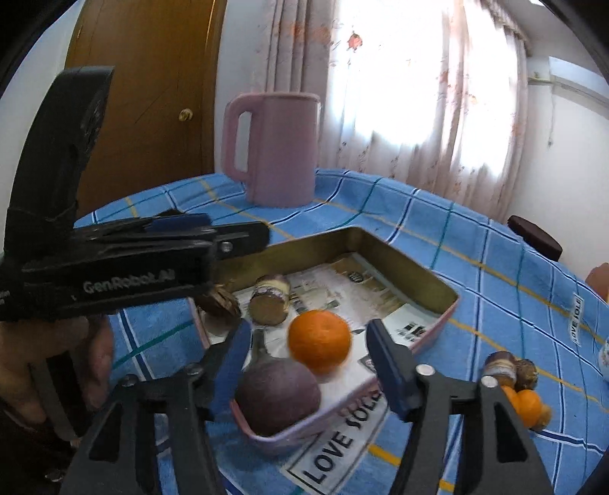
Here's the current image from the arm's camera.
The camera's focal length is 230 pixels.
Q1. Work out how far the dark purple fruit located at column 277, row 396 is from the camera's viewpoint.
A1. ~96 mm.

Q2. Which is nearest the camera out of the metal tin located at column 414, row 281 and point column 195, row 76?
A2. The metal tin located at column 414, row 281.

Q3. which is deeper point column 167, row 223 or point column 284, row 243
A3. Point column 284, row 243.

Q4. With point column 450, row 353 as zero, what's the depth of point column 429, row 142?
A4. ~929 mm.

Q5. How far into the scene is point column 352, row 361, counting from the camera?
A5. ~169 mm.

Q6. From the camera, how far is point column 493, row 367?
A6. ~134 mm.

